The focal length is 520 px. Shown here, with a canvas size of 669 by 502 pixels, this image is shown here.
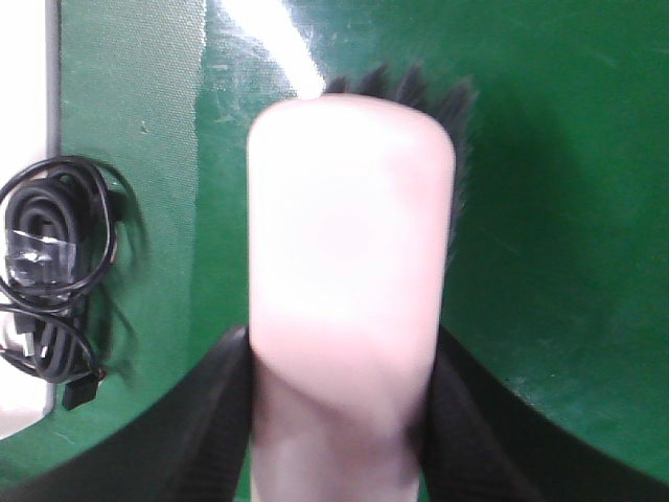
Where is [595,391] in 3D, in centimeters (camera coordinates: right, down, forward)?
(10.8, 6.4, 21.7)

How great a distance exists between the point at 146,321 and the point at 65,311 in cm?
3.6

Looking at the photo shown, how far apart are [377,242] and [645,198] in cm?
14.4

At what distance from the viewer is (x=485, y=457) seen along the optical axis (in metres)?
0.07

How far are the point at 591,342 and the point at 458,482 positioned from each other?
0.15 meters

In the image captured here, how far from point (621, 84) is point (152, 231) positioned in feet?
0.65

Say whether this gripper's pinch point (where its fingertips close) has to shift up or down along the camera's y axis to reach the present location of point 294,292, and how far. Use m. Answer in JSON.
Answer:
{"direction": "up", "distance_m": 0.019}

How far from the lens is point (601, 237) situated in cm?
19.8

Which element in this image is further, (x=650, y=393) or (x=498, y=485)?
(x=650, y=393)

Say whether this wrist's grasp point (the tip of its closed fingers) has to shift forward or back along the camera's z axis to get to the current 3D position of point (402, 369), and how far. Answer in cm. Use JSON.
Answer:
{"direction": "back", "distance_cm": 1.9}

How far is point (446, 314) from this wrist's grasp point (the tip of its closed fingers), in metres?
0.11

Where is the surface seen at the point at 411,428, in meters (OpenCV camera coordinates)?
(0.016, 0.039, 0.106)

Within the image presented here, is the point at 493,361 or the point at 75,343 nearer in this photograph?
the point at 493,361

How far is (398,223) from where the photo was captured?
0.312 feet

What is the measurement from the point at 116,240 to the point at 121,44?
0.285 ft

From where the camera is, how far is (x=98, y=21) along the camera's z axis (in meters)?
0.21

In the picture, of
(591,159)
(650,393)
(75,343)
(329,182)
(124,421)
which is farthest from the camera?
(124,421)

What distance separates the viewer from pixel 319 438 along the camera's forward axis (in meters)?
0.11

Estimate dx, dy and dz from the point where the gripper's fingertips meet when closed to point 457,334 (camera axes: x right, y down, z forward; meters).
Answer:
(0.052, 0.012, 0.102)

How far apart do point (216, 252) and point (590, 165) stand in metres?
0.16

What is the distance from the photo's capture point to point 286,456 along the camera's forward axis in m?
0.11

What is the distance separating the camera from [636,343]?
20.7cm

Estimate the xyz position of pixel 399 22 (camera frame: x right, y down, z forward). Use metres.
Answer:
(0.024, -0.079, 0.191)

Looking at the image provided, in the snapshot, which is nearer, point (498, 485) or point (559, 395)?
point (498, 485)

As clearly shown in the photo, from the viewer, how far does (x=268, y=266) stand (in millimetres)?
101

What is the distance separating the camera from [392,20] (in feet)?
0.63

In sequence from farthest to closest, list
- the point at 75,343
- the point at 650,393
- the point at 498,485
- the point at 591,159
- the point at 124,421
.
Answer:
1. the point at 124,421
2. the point at 75,343
3. the point at 650,393
4. the point at 591,159
5. the point at 498,485
